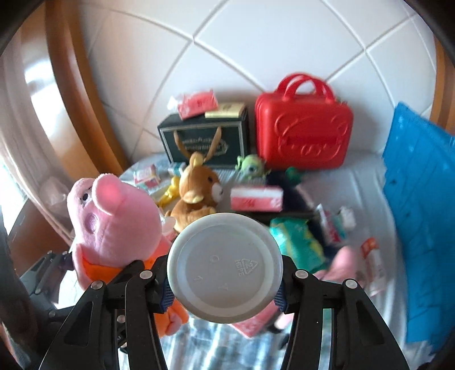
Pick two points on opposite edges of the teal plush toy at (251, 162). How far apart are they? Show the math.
Real size ≈ 7.3 cm
Opposite edges: (250, 154), (253, 177)
Size in pixels = √((253 - 250)² + (177 - 154)²) = 23 px
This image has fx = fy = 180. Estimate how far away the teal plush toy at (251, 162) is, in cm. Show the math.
Depth = focal length × real size / size in pixels = 180 × 7.3 / 23 = 57.1 cm
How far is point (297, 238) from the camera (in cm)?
30.1
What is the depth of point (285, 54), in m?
0.41
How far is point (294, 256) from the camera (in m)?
0.27
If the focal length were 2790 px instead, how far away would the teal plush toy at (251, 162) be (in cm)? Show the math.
Depth = focal length × real size / size in pixels = 2790 × 7.3 / 23 = 885.5 cm
